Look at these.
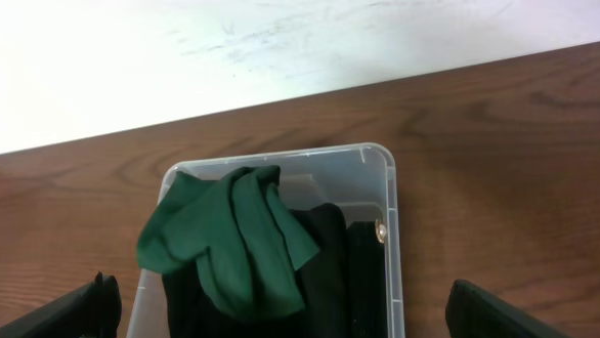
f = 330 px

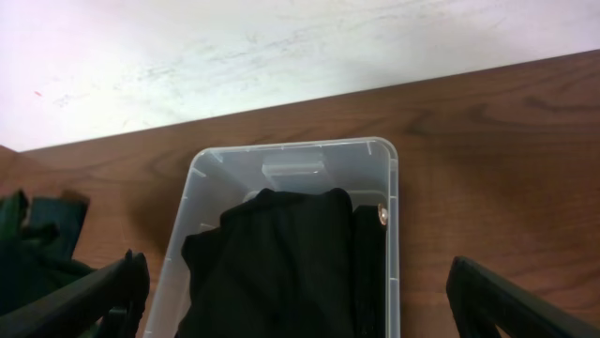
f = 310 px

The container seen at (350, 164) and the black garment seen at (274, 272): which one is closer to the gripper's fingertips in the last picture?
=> the black garment
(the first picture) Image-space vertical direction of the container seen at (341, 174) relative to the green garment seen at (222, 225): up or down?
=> up
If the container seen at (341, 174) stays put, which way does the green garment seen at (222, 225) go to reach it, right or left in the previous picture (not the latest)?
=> right
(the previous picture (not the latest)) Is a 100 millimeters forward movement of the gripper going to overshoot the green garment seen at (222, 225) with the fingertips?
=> no
